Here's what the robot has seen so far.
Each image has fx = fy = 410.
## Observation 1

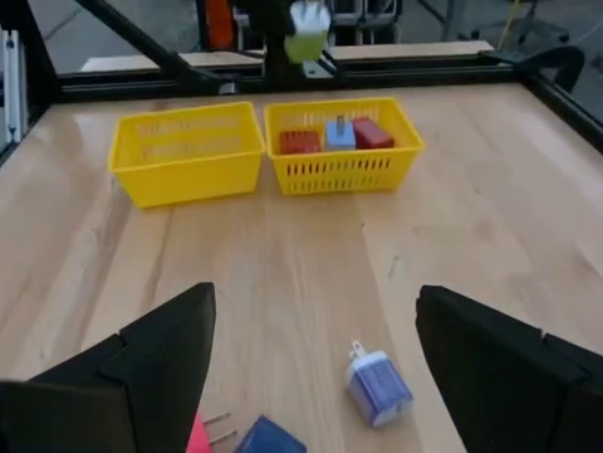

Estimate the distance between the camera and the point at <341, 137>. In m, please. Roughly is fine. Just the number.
0.41
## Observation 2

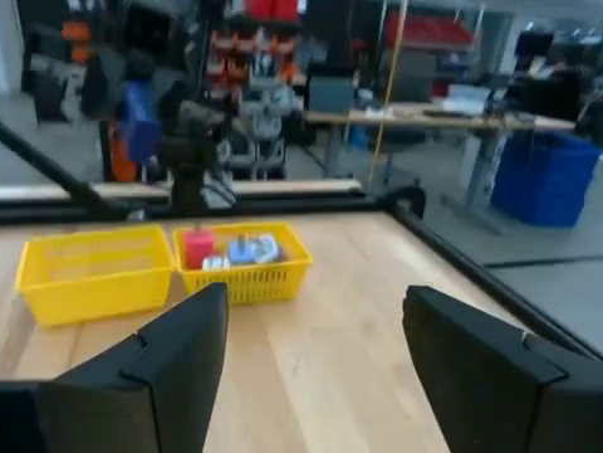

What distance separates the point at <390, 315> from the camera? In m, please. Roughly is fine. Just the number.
0.48
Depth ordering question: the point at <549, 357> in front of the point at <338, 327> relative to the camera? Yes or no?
Yes.
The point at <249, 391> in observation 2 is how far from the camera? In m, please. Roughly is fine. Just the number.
0.35
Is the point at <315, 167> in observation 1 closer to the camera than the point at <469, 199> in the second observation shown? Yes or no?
Yes.
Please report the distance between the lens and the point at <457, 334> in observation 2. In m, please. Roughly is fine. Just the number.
0.08
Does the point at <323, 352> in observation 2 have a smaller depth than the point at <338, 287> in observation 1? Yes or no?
No.
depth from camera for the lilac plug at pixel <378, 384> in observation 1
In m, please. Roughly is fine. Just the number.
0.25
